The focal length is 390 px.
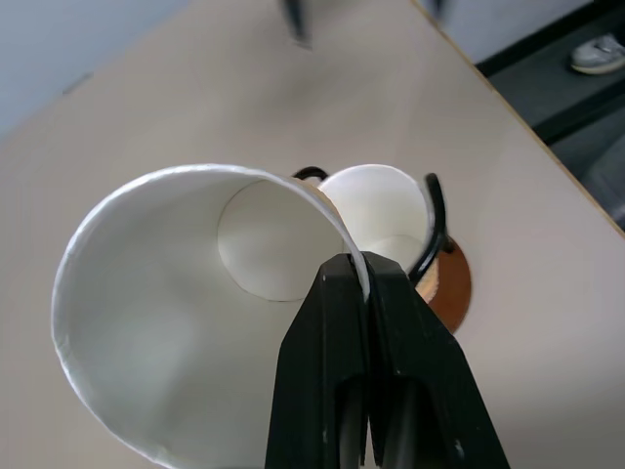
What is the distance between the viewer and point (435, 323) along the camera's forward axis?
0.219 feet

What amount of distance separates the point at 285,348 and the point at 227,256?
9.1cm

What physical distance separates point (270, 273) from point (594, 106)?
1.151 m

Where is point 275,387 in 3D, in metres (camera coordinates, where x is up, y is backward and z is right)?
(-0.024, -0.061, -0.006)

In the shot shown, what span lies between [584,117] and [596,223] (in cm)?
91.6

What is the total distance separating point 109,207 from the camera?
0.068 metres

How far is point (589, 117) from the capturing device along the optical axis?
3.163ft

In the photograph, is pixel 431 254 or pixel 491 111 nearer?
pixel 431 254

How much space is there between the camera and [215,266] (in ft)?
0.483

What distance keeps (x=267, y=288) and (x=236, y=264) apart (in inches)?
0.62

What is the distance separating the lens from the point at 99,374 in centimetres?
8.1

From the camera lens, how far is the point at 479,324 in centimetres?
26.3

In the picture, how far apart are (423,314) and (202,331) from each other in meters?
0.083

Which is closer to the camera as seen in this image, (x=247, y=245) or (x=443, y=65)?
(x=247, y=245)

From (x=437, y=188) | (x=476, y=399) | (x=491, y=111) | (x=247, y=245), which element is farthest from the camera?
(x=491, y=111)

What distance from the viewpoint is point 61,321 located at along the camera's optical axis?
0.242 feet

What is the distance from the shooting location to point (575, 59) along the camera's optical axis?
99.7cm

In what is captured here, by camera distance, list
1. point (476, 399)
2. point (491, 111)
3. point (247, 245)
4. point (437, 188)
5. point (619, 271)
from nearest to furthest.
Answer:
point (476, 399) < point (247, 245) < point (437, 188) < point (619, 271) < point (491, 111)

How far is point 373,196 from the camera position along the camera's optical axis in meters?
0.231

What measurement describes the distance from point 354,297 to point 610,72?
49.61 inches

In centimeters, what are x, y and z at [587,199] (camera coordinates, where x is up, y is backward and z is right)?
(2.5, -26.6, 19.2)

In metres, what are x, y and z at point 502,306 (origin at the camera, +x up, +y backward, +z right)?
(-0.049, -0.261, 0.130)
